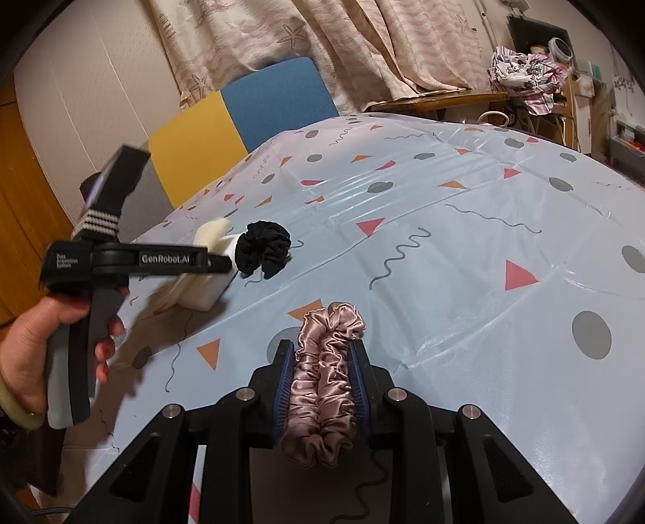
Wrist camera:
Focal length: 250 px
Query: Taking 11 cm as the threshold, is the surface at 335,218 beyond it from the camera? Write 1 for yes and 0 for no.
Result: 1
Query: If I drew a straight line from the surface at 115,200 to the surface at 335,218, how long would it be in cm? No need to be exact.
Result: 20 cm
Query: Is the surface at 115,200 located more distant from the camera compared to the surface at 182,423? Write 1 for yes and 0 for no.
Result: 1
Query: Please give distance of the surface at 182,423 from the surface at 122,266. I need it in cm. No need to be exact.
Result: 11 cm
